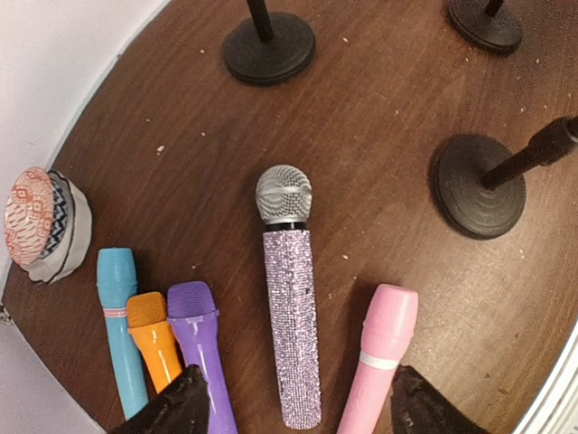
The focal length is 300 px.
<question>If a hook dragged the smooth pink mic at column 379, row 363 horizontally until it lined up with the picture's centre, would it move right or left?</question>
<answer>Left.</answer>
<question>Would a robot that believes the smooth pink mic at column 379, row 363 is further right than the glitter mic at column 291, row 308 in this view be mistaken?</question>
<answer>No.</answer>
